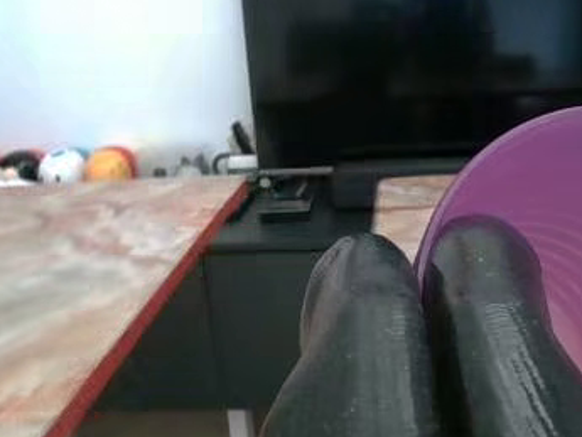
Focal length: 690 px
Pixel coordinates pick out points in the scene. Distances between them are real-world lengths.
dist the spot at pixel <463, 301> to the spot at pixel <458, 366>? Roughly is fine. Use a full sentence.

The direct distance between the spot at pixel <463, 301> and the spot at pixel <458, 366> works out to 1 cm.

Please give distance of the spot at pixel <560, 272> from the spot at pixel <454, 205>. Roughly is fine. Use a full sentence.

A string stretched from the spot at pixel <560, 272> to the spot at pixel <454, 205> would measure 4 cm.

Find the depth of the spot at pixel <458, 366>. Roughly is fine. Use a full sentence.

From where the picture was taken, the spot at pixel <458, 366> is about 7 cm away.

